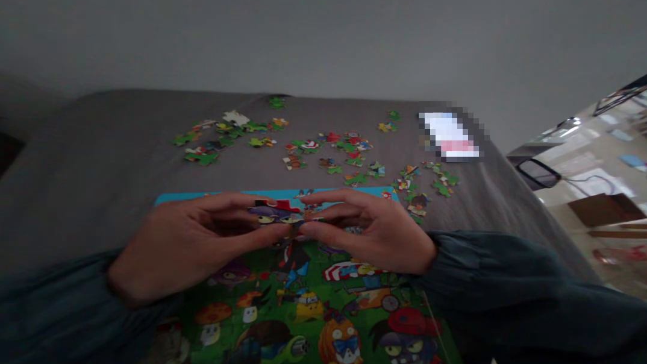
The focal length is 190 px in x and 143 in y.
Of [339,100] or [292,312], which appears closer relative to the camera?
[292,312]

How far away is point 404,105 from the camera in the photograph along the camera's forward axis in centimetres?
40.9

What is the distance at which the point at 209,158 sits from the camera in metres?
0.28

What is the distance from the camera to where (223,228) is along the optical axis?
18.8 cm

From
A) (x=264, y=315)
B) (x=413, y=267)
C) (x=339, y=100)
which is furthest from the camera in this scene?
(x=339, y=100)

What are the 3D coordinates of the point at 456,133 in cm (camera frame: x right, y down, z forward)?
(27.7, -13.5, 38.6)

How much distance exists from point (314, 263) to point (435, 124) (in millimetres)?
404

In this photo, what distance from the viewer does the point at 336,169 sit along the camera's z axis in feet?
0.97

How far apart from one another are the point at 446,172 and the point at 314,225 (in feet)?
0.90

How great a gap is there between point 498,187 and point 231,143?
17.21 inches

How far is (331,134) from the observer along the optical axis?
0.34 metres

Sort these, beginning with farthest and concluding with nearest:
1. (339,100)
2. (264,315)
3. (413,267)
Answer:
(339,100) > (264,315) > (413,267)

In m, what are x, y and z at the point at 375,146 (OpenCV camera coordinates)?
(0.092, -0.079, 0.331)

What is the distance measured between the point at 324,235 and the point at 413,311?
0.503ft

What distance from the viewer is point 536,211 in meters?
0.27

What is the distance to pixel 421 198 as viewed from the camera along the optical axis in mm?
273

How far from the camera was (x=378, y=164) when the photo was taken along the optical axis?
1.007 feet

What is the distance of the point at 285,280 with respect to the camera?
192 mm

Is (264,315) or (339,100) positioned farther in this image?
(339,100)

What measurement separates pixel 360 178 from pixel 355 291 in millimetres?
190

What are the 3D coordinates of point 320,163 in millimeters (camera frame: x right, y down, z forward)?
(-3, -37, 298)

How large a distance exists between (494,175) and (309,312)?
39.2cm
